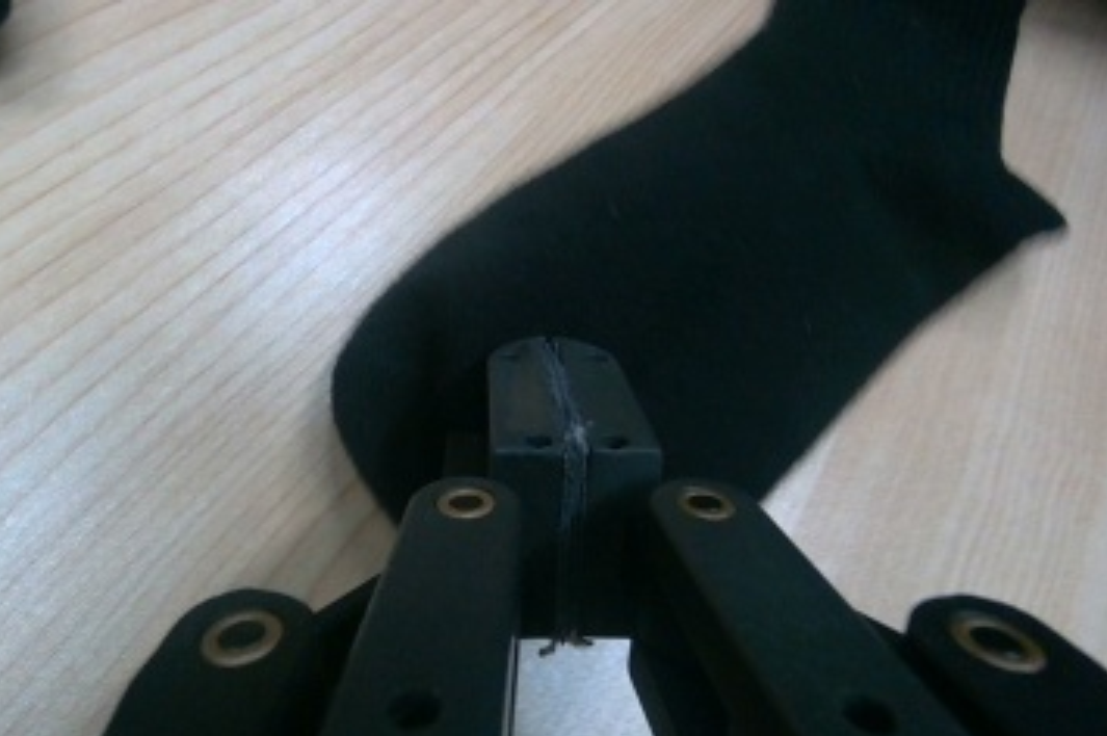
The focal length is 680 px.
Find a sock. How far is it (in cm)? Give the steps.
Location: (746, 241)
Edges: (616, 132), (821, 426)
Apparent size = √((821 − 616)² + (426 − 132)²) = 358 px
Actual size ≈ 7.7 cm
Depth = focal length × actual size ÷ apparent size = 680 × 7.7 ÷ 358 = 14.6 cm
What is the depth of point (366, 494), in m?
0.105
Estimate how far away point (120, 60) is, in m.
0.129
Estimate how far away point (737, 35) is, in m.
0.184
